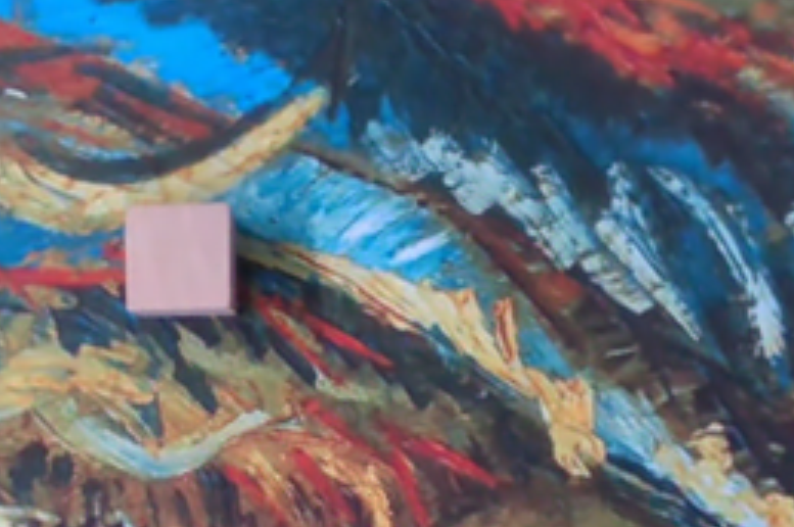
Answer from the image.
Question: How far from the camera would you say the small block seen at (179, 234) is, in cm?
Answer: roughly 38.5 centimeters

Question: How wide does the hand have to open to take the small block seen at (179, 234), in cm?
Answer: roughly 3.0 centimeters

